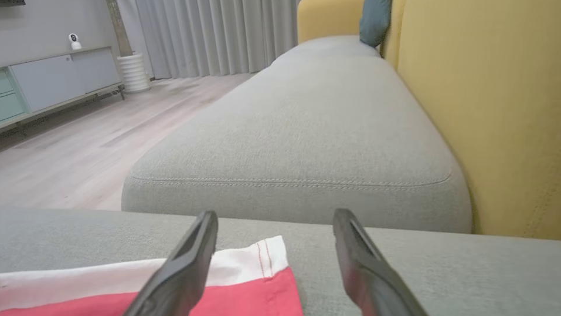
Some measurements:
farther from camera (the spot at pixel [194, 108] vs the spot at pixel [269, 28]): The spot at pixel [269, 28].
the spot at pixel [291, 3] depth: 3.35 m.
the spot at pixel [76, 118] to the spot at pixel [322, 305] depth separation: 2.25 m.
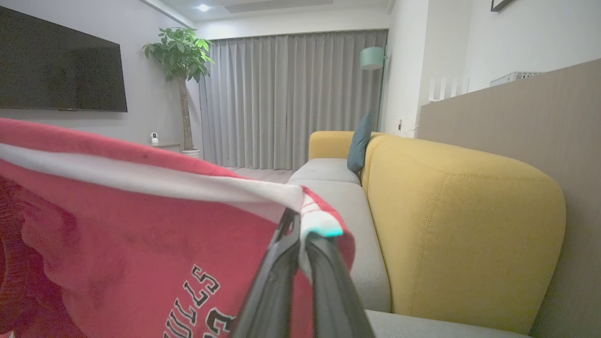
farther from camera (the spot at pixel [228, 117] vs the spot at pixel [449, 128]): The spot at pixel [228, 117].
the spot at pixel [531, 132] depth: 0.58 m.
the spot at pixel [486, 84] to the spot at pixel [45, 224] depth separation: 1.09 m.
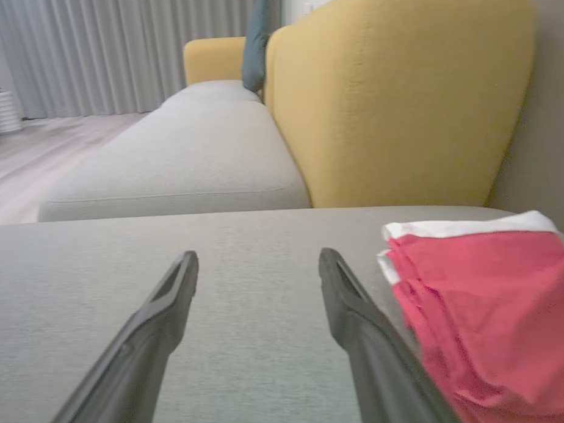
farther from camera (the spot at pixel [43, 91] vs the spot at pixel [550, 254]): The spot at pixel [43, 91].
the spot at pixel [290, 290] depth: 0.26 m.
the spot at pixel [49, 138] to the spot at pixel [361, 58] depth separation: 1.98 m.
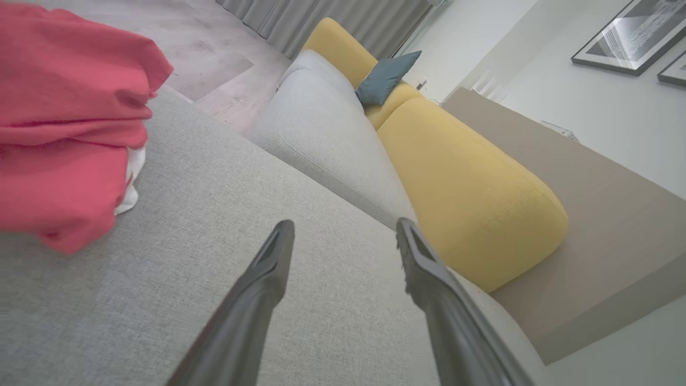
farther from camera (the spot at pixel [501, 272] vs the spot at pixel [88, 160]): The spot at pixel [501, 272].
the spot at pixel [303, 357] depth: 0.22 m.
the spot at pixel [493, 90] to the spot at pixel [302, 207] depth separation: 1.46 m.
